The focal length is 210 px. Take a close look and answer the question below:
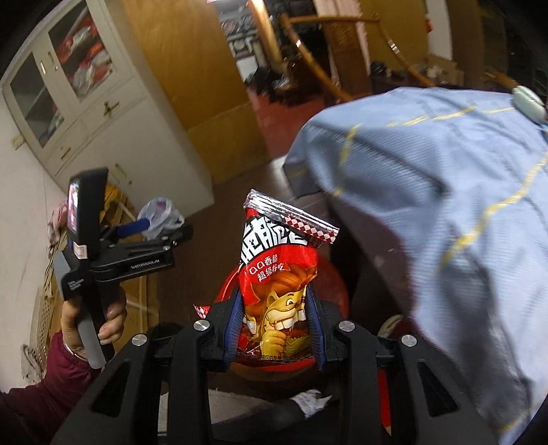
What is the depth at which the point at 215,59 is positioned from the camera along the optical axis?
980 mm

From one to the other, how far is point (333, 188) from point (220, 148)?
1.477m

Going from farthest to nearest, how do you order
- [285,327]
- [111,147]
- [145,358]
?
[111,147]
[285,327]
[145,358]

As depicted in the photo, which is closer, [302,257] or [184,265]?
[302,257]

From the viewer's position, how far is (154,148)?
0.955 metres

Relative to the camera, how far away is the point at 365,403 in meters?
0.040

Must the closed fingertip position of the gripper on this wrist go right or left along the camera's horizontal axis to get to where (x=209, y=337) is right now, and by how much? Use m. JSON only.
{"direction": "left", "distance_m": 0.027}

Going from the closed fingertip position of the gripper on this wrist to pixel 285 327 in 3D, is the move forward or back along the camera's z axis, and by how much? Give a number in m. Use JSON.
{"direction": "back", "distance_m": 0.024}

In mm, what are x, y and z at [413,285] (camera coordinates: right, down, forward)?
(90, 35, 114)

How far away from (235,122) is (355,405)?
1.620 m

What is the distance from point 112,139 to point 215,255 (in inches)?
35.31

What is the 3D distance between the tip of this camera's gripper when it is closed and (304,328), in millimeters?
31

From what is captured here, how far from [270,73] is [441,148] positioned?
3.717m

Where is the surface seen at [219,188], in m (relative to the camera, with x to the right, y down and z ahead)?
(-0.420, -0.339, 1.524)

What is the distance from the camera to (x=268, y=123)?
7.629ft

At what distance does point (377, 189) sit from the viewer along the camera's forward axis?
164mm

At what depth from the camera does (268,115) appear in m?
2.514

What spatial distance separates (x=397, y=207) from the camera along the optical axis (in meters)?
0.146

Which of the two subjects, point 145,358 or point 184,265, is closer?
point 145,358

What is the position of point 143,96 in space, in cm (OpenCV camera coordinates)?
(-65.5, -68.2, 72.6)

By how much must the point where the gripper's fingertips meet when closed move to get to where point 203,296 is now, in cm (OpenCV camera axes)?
(-36.4, 28.2, 85.3)

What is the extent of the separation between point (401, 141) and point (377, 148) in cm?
2.4

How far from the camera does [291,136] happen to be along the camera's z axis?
6.431ft

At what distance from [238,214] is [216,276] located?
422 millimetres

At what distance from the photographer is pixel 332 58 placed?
0.677 m

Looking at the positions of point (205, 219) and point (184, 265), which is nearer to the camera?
point (184, 265)

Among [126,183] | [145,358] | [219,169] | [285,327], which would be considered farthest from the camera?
[219,169]
